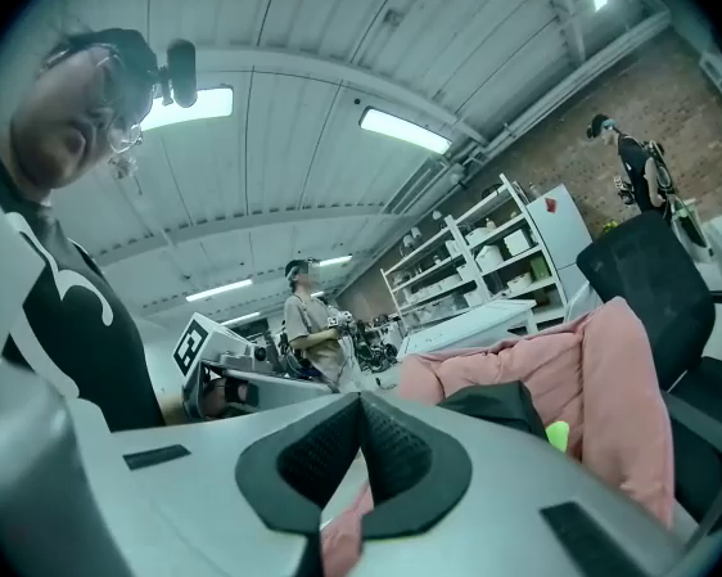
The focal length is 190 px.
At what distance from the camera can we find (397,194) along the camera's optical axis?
3203mm

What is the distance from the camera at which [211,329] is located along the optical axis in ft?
0.531

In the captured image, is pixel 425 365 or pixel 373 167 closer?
pixel 425 365

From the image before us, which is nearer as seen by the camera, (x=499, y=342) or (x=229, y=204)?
(x=499, y=342)

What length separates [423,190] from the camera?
3.084 metres

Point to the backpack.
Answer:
(500, 409)

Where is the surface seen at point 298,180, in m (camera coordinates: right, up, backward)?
(-0.810, 1.419, -2.307)

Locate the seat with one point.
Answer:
[603, 357]

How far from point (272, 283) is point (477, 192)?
4864mm

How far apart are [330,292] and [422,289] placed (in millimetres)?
2716

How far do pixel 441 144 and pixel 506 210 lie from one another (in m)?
1.524

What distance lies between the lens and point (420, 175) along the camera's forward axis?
280.1cm

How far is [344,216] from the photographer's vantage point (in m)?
3.219

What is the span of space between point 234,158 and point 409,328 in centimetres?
425.3

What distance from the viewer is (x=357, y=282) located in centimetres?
562.1

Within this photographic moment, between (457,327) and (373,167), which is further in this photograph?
(373,167)

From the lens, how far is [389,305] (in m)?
4.831

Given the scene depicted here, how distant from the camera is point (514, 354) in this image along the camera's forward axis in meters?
0.389

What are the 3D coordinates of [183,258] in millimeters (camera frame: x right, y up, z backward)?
(-2888, 513, -2489)
